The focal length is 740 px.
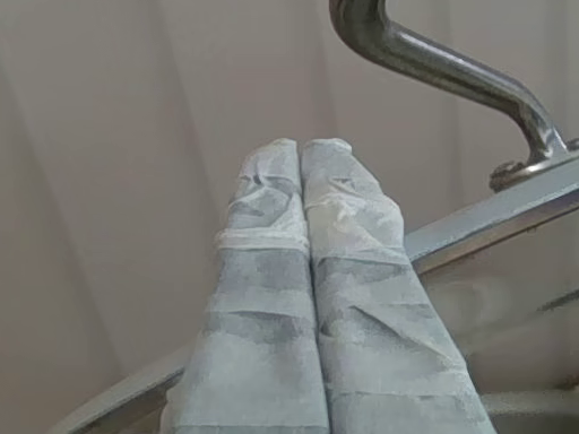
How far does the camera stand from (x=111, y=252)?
0.344 metres

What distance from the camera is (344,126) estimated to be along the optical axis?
14.49 inches

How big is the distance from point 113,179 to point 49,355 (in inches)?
3.90

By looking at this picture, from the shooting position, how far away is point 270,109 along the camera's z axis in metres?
0.345

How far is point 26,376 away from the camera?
1.171ft

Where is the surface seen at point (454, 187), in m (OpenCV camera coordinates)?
(0.091, -0.017, 0.419)

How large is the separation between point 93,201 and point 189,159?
4.8cm

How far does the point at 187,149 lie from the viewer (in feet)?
1.103

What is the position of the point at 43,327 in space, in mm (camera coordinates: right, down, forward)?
(-118, 53, 347)

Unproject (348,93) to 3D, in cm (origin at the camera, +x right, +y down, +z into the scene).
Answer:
(2.8, -6.0, 36.0)

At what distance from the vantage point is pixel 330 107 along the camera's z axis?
36.0 cm

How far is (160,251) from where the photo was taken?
14.01 inches

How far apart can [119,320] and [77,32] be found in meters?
0.148

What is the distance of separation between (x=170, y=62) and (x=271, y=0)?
0.052m

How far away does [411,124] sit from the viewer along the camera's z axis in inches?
15.22

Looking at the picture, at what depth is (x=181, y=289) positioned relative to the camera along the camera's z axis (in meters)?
0.374
